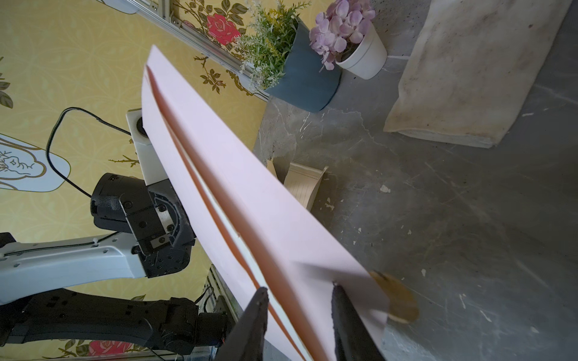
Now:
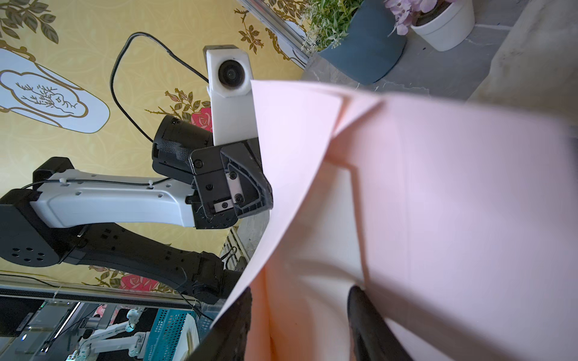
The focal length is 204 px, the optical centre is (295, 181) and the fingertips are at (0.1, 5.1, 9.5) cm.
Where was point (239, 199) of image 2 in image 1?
[171, 228]
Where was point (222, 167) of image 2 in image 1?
[151, 203]
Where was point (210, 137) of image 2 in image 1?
[144, 183]
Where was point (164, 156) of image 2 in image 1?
[103, 211]
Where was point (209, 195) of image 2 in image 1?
[143, 232]
